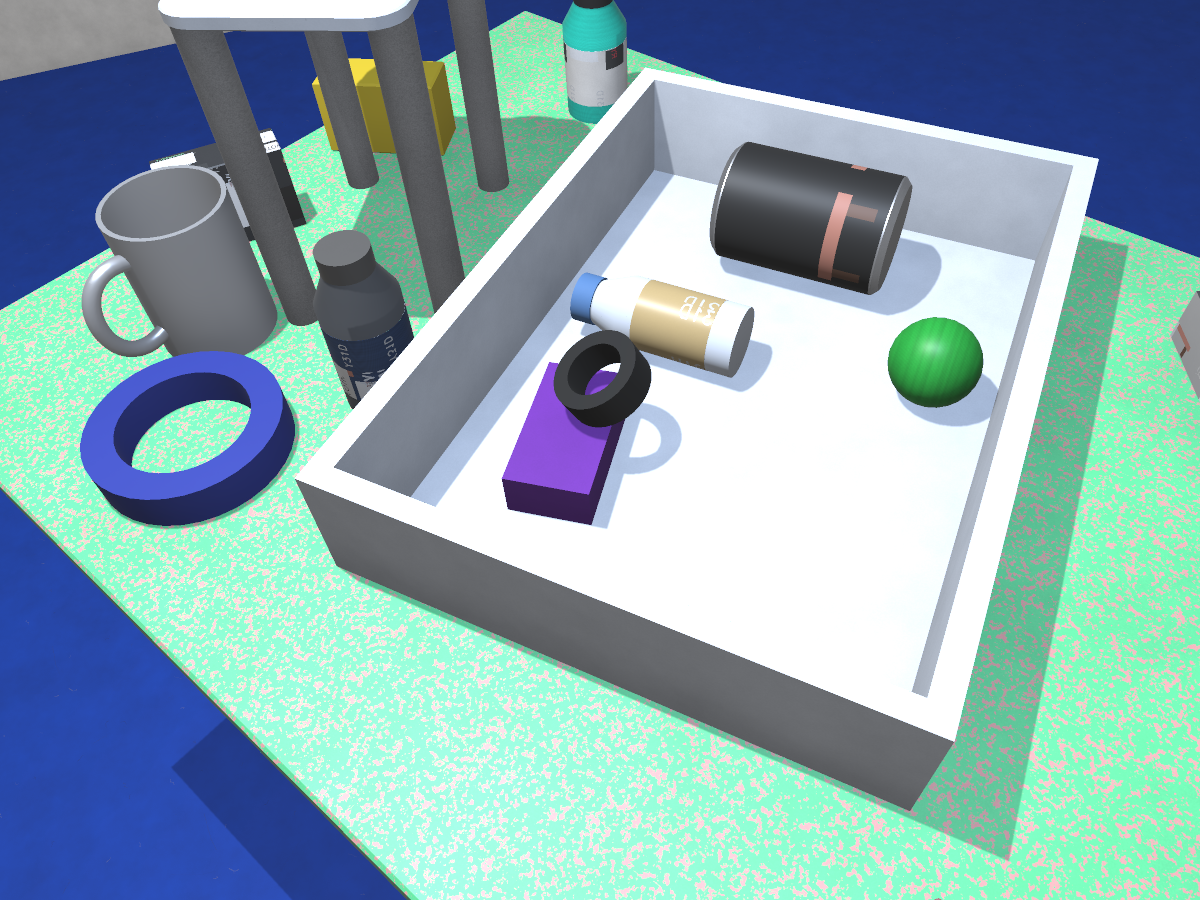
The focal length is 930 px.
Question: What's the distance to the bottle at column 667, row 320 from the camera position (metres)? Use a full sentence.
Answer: The bottle at column 667, row 320 appears at a camera distance of 0.538 m.

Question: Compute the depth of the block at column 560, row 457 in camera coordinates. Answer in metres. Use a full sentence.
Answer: From where the picture was taken, the block at column 560, row 457 is about 0.488 m away.

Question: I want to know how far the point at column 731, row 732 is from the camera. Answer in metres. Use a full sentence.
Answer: In this image, the depth of the point at column 731, row 732 is roughly 0.418 m.

